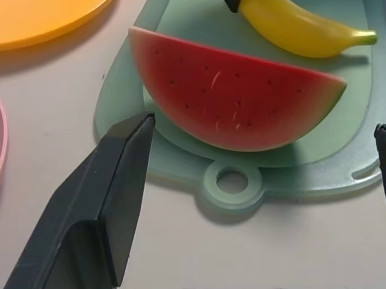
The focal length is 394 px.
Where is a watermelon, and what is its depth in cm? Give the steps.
Location: (232, 90)
Edges: (141, 78), (319, 121)
Size in the image = √((319 - 141)² + (121 - 78)²) = 183 px
Physical size ≈ 10.8 cm
Distance = focal length · physical size / size in the image = 394 · 10.8 / 183 = 23.3 cm
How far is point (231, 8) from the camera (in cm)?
33.2
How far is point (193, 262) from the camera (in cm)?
20.2
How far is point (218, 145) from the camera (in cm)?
23.0
